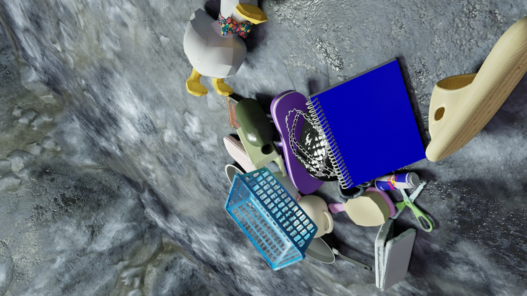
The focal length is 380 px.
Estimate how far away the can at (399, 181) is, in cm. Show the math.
Endpoints: (374, 183), (419, 179)
True span ≈ 9.6 cm
Span in the image = √((419 - 374)² + (183 - 179)²) = 45 px
Depth = focal length × true span / span in the image = 380 × 9.6 / 45 = 81.1 cm
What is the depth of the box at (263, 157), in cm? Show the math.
Endpoints: (236, 129), (286, 175)
True span ≈ 17.4 cm
Span in the image = √((286 - 236)² + (175 - 129)²) = 68 px
Depth = focal length × true span / span in the image = 380 × 17.4 / 68 = 97.2 cm
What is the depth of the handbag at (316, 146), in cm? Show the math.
Endpoints: (296, 111), (328, 181)
True span ≈ 16.2 cm
Span in the image = √((328 - 296)² + (181 - 111)²) = 77 px
Depth = focal length × true span / span in the image = 380 × 16.2 / 77 = 79.9 cm
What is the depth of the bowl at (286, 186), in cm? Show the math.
Endpoints: (274, 172), (297, 200)
True span ≈ 10.5 cm
Span in the image = √((297 - 274)² + (200 - 172)²) = 36 px
Depth = focal length × true span / span in the image = 380 × 10.5 / 36 = 110.8 cm
